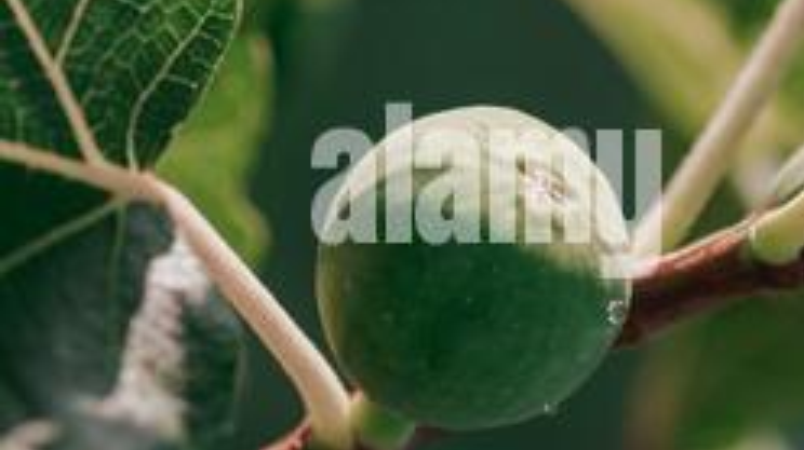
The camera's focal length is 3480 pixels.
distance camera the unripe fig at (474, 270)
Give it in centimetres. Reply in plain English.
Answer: Along the camera's viewing axis, the unripe fig at (474, 270) is 32.2 cm out.
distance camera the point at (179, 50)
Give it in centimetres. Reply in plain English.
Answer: Along the camera's viewing axis, the point at (179, 50) is 34.8 cm out.
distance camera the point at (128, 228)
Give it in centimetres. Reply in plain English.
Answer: Along the camera's viewing axis, the point at (128, 228) is 36.0 cm out.
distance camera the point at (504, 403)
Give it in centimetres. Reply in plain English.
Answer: Along the camera's viewing axis, the point at (504, 403) is 32.6 cm out.
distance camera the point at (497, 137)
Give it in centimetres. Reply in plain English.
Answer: Along the camera's viewing axis, the point at (497, 137) is 32.7 cm out.
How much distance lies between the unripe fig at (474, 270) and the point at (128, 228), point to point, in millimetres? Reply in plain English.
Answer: Measured point to point, the unripe fig at (474, 270) and the point at (128, 228) are 52 mm apart.
